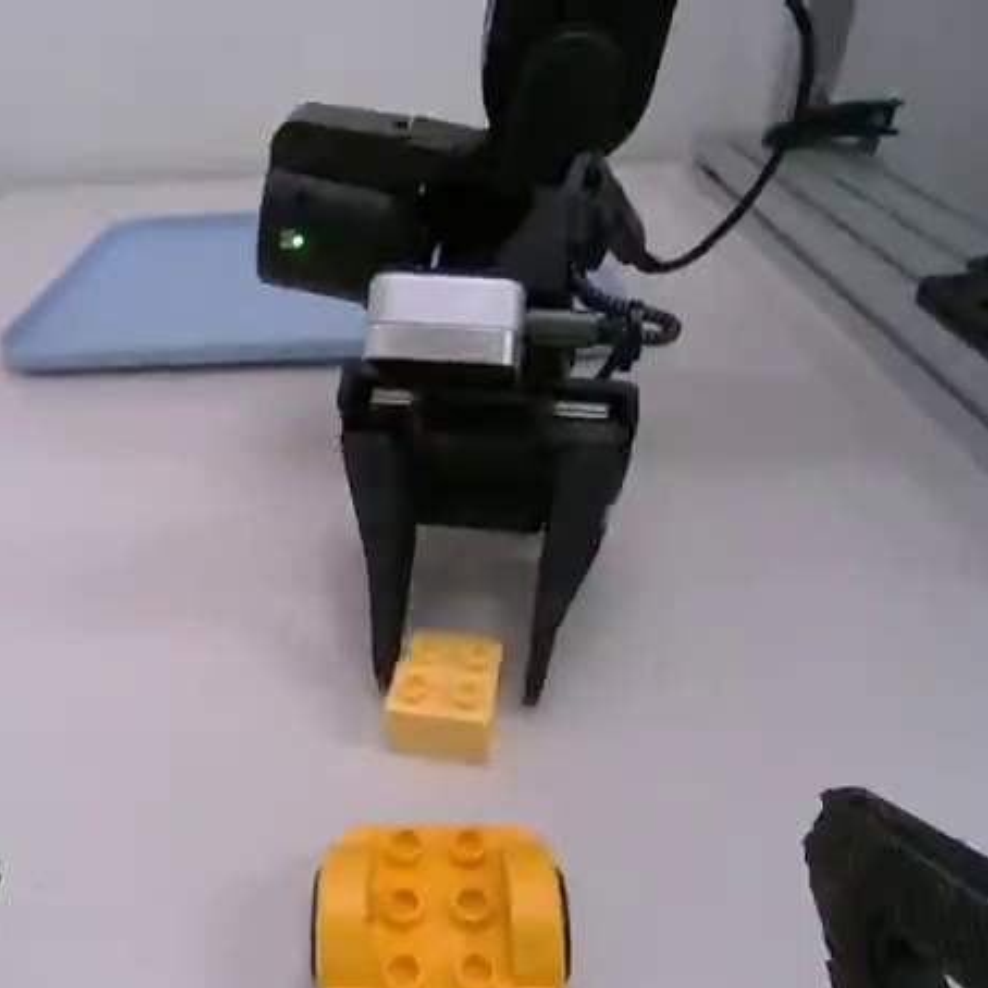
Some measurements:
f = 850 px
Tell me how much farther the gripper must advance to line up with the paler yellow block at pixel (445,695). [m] 0.137
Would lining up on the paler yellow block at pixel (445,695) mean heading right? Yes
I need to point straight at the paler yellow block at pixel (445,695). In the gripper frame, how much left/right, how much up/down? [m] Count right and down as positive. (0.014, 0.084)
